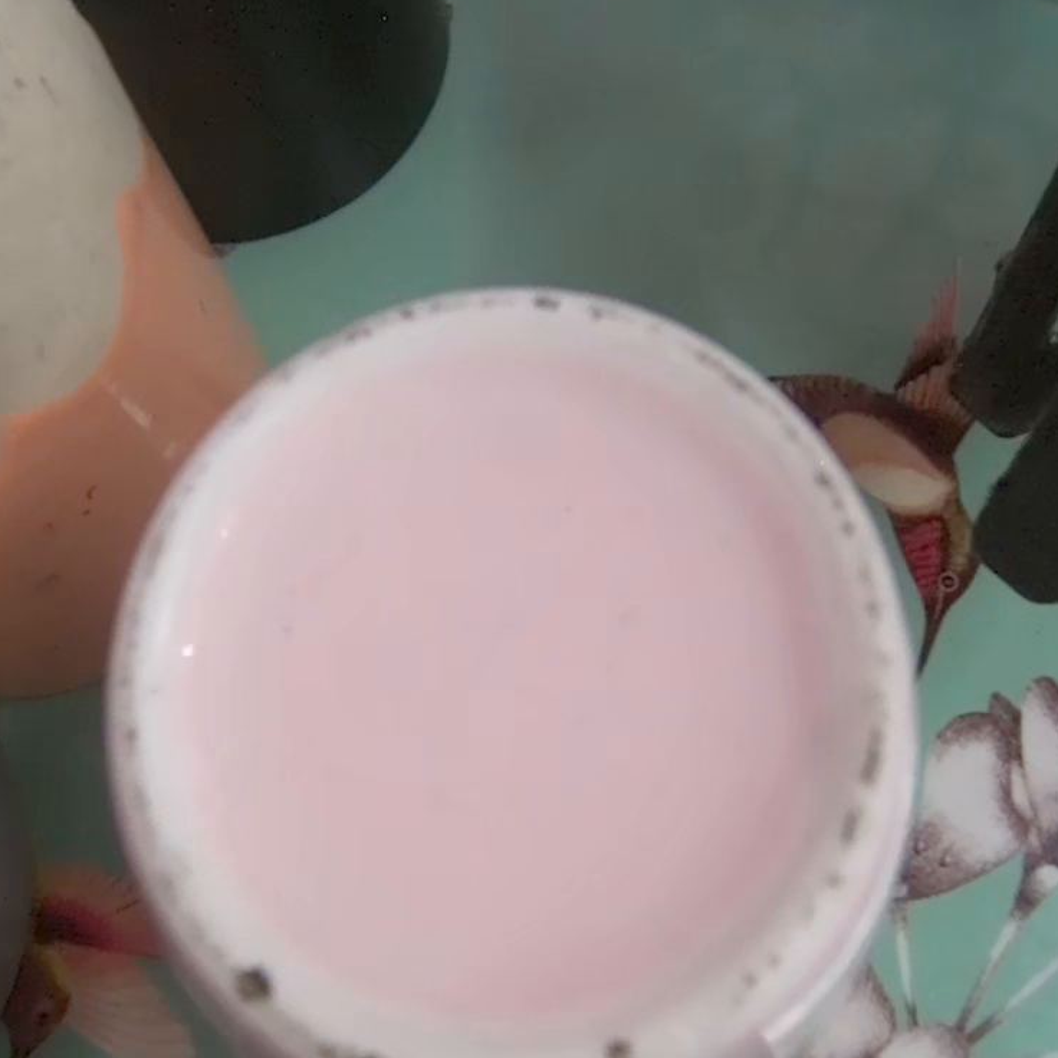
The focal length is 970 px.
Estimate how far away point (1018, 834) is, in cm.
15.7
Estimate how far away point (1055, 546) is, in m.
0.133
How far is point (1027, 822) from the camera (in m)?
0.157
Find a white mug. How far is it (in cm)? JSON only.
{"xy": [444, 387], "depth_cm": 8.0}
